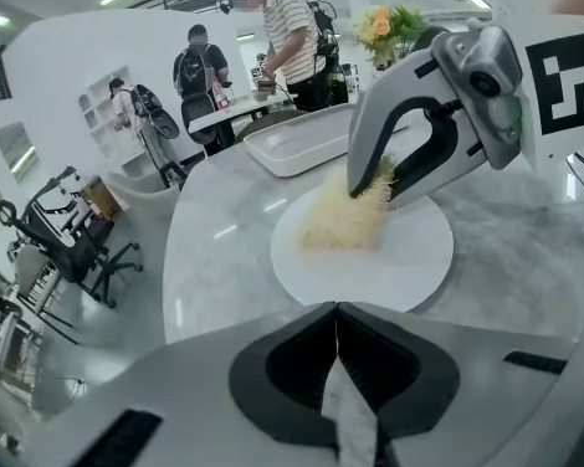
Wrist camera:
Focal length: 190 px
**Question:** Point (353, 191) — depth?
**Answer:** 13.7 cm

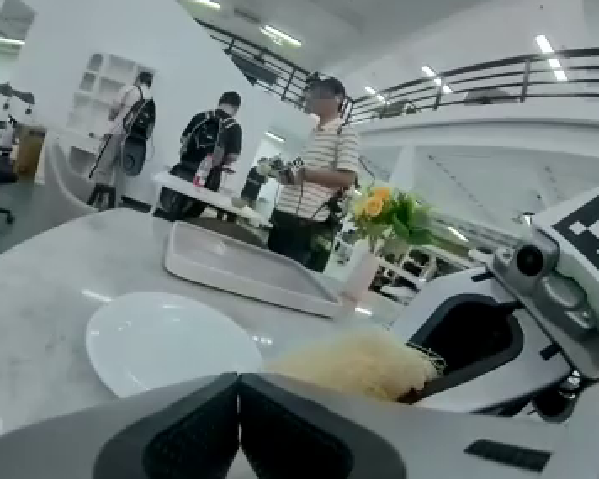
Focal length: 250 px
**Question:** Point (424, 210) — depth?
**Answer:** 61.9 cm

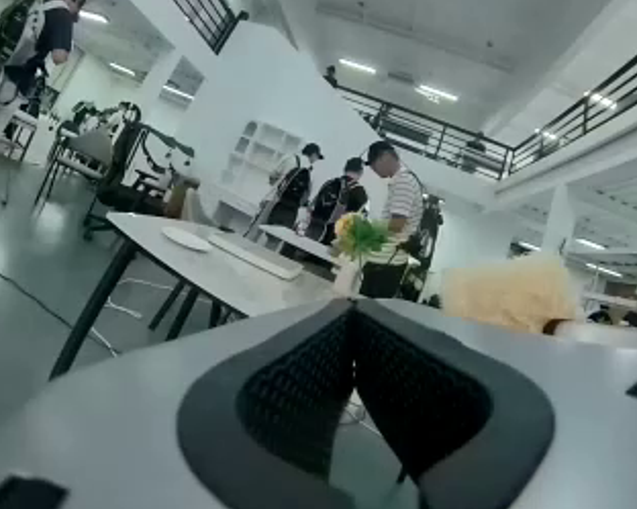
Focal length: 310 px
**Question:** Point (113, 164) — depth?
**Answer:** 224.1 cm

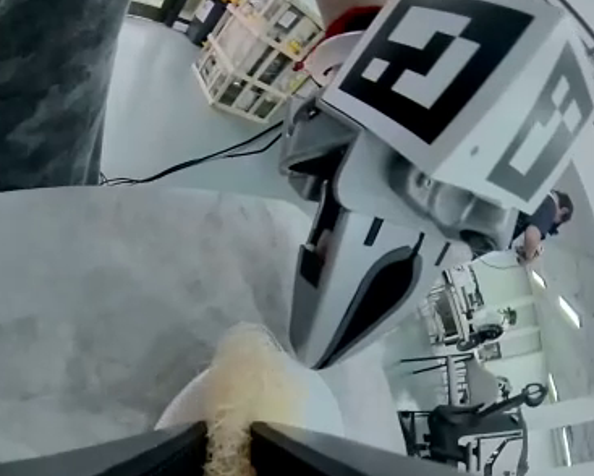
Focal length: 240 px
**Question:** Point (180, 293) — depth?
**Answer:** 12.7 cm

